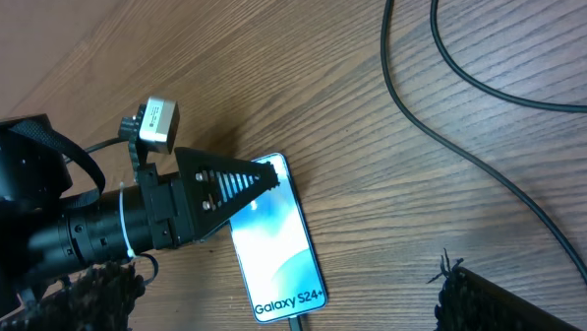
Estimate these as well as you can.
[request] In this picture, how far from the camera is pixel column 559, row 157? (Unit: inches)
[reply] 9 in
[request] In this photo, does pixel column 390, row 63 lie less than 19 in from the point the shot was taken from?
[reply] Yes
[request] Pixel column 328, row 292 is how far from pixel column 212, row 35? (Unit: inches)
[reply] 13 in
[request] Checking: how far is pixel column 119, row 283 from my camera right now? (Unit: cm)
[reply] 9 cm
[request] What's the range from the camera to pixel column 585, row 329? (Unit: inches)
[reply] 9 in
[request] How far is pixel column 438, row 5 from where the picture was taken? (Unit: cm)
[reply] 26 cm
